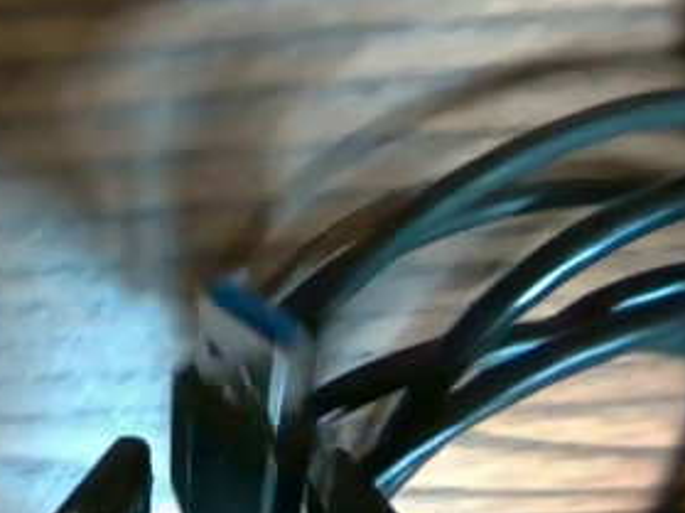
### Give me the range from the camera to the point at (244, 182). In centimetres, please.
10.3 cm.

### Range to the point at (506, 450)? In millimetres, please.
Roughly 143 mm.

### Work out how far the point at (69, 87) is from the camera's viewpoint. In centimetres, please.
Around 9.1 cm.

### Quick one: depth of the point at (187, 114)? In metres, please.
Somewhere near 0.096 m.

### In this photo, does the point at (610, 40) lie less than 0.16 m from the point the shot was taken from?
yes

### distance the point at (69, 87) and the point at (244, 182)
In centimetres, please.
Approximately 2.5 cm.

